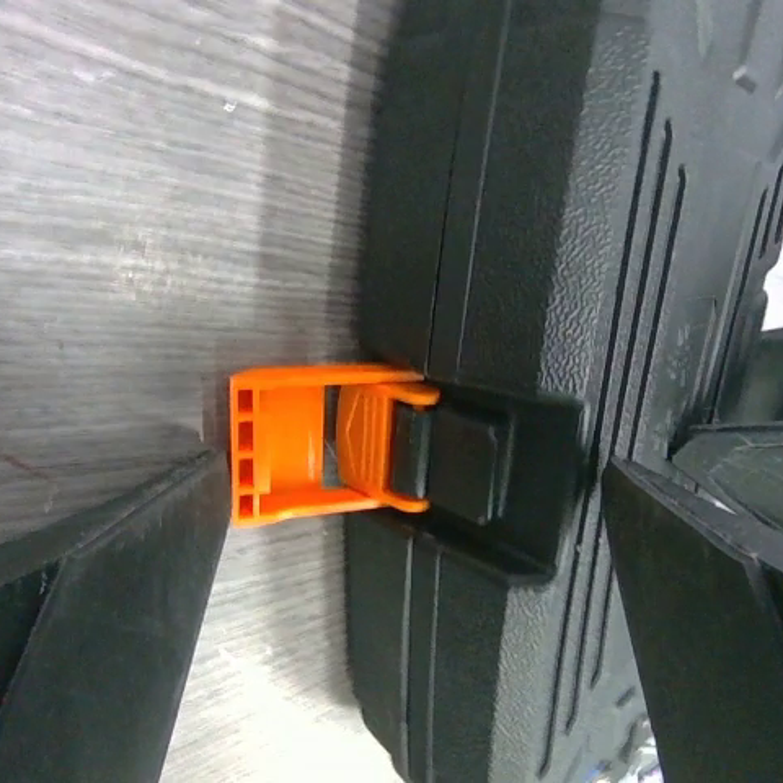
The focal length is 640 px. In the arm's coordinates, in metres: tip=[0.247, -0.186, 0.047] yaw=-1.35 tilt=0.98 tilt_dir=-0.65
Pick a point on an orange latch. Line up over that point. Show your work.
Orange latch: pixel (276, 400)
Where the gripper would land: (381, 454)
Gap right in the picture ~ -0.018 m
Gap up in the picture ~ 0.014 m
Picture right, in the arm's axes = (cos(yaw), sin(yaw)) = (cos(-1.35), sin(-1.35)) = (0.219, -0.976)
Picture up, in the arm's axes = (-sin(yaw), cos(yaw)) = (0.976, 0.219)
Move = gap right * picture right + gap up * picture up = -0.018 * (0.219, -0.976) + 0.014 * (0.976, 0.219) = (0.010, 0.021) m
Target = tip + move = (0.247, -0.186) + (0.010, 0.021) = (0.257, -0.165) m
Length of the move = sqrt(0.010**2 + 0.021**2) = 0.023 m
Lined up to begin with (within 0.02 m)? 0.023 >= 0.02, so no
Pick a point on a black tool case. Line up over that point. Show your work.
Black tool case: pixel (588, 159)
Where the gripper would land: (381, 454)
Gap right in the picture ~ 0.018 m
Gap up in the picture ~ 0.068 m
Picture right, in the arm's axes = (cos(yaw), sin(yaw)) = (cos(-1.35), sin(-1.35)) = (0.219, -0.976)
Picture up, in the arm's axes = (-sin(yaw), cos(yaw)) = (0.976, 0.219)
Move = gap right * picture right + gap up * picture up = 0.018 * (0.219, -0.976) + 0.068 * (0.976, 0.219) = (0.070, -0.003) m
Target = tip + move = (0.247, -0.186) + (0.070, -0.003) = (0.317, -0.189) m
Length of the move = sqrt(0.070**2 + (-0.003)**2) = 0.070 m
Lined up to begin with (within 0.02 m)? 0.070 >= 0.02, so no
